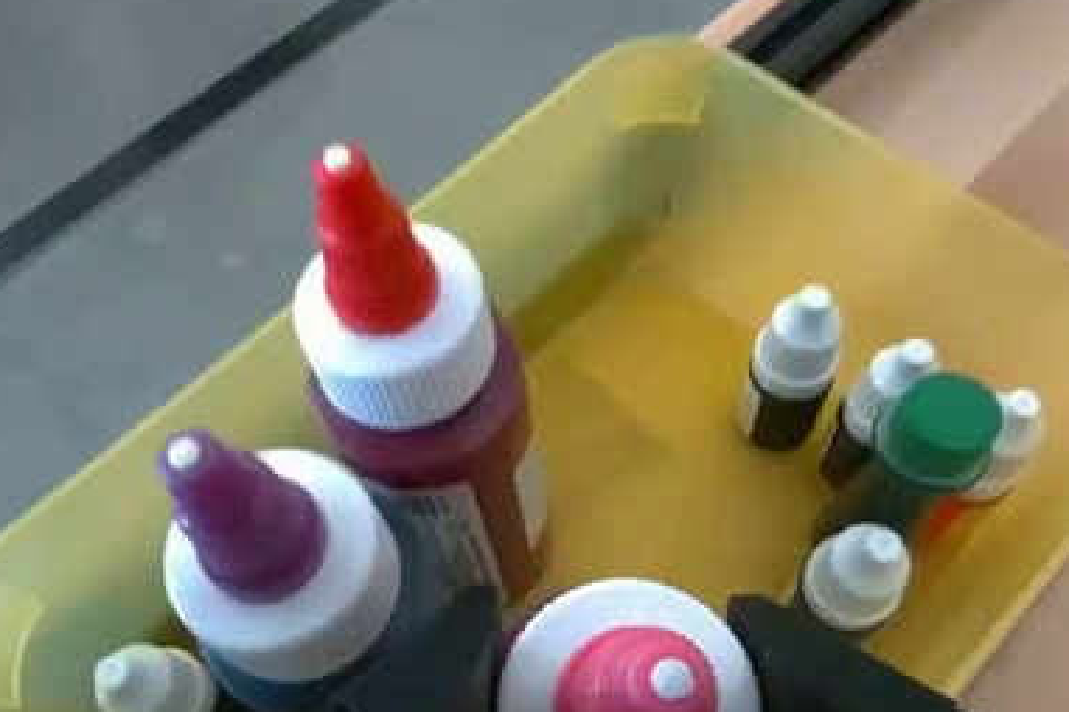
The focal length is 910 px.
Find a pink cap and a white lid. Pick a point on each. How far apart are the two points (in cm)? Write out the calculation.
Pink cap: pixel (641, 685), depth ≈ 8.2 cm
White lid: pixel (152, 682), depth ≈ 16.0 cm
Gap in the image plane ≈ 7.9 cm
Depth gap = 16.0 - 8.2 = 7.8 cm
Straight-line distance = √(gap in the image plane² + depth gap²) = √(7.9² + 7.8²) = 11.1 cm
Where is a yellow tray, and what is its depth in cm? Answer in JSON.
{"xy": [677, 194], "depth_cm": 21.7}
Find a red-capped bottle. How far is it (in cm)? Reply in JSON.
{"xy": [422, 402], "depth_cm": 12.7}
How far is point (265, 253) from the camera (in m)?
1.33
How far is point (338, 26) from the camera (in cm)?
154.2
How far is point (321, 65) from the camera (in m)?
1.50
